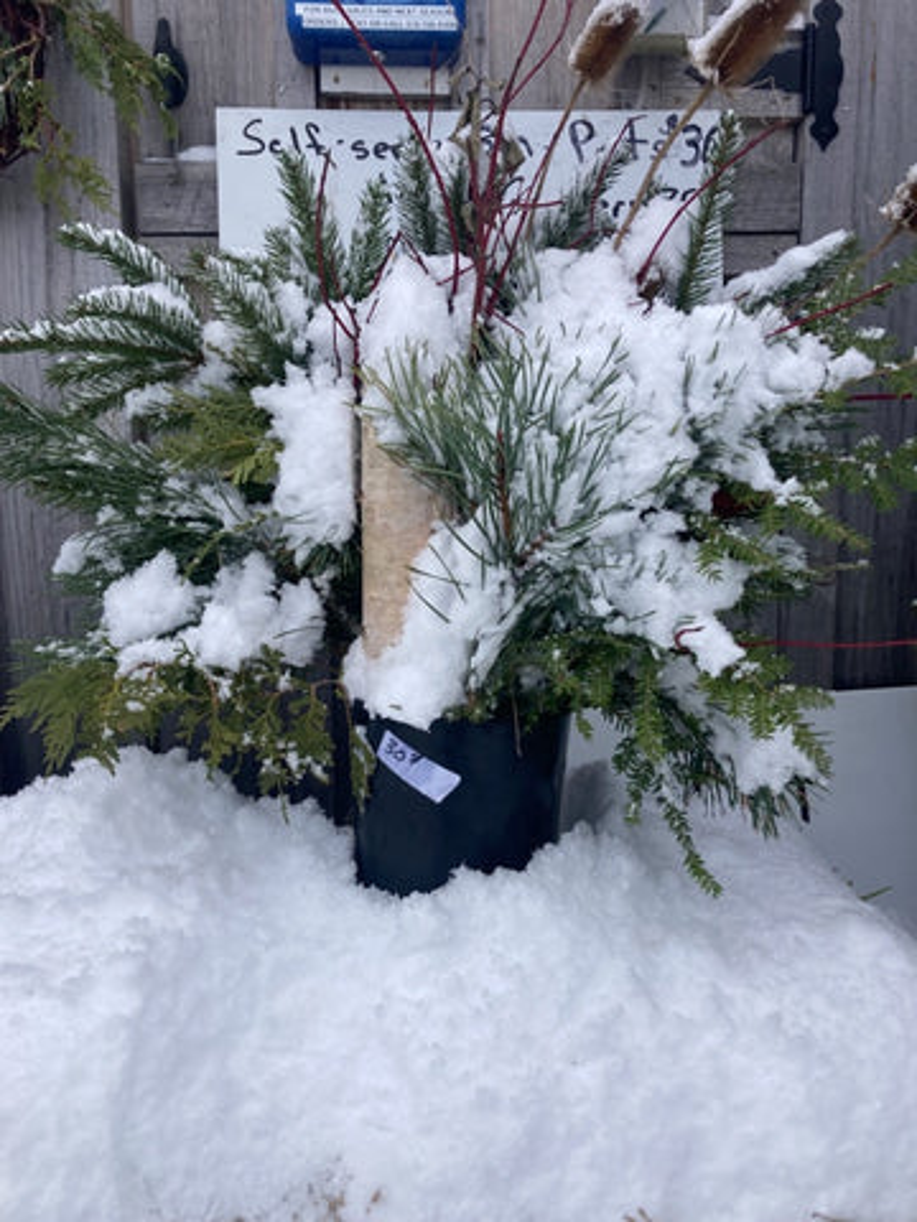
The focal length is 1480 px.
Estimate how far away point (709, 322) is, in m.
1.439
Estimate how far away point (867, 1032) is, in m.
1.370
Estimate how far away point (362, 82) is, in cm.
209.0
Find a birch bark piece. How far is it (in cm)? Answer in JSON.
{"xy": [388, 540], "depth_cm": 147.7}
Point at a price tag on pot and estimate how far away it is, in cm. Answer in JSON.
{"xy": [416, 770], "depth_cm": 149.2}
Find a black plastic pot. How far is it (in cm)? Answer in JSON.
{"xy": [472, 805], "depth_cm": 149.5}
